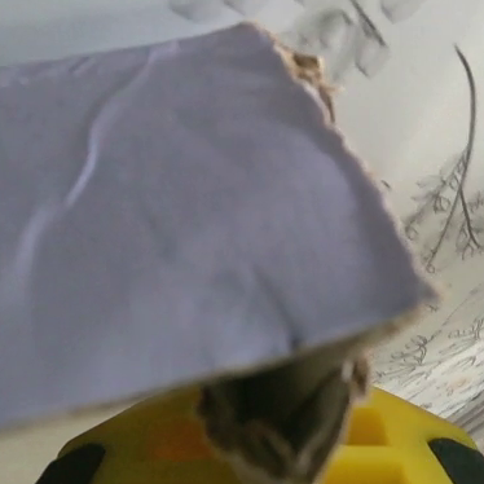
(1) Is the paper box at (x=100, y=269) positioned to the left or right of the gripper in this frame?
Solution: Pretty sure it's left.
